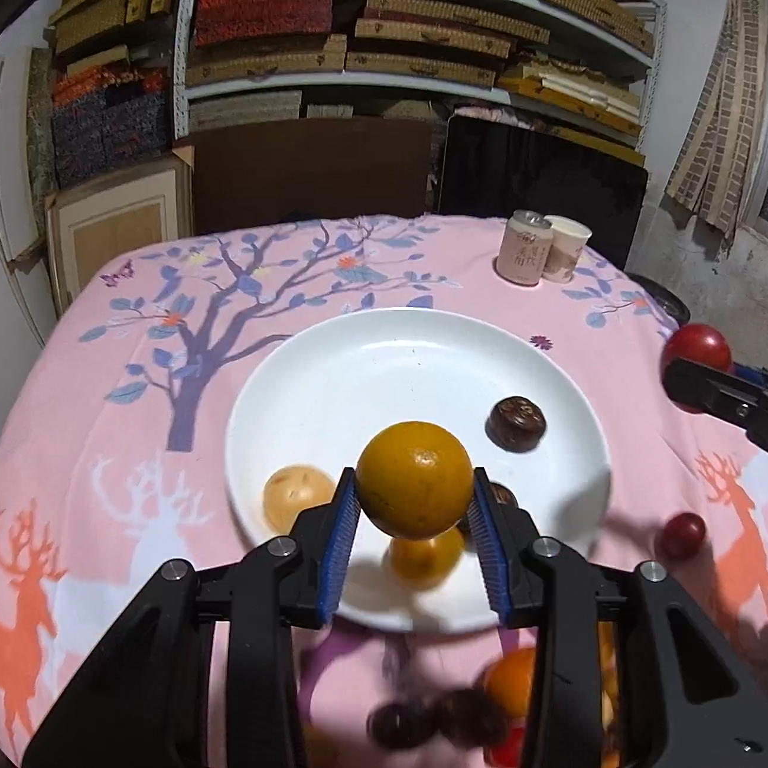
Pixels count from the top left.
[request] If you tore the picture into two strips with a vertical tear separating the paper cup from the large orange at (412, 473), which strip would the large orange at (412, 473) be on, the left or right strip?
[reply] Left.
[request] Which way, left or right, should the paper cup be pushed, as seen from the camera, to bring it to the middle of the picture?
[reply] Left.
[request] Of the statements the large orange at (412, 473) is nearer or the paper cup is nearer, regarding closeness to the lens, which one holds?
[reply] The large orange is nearer.
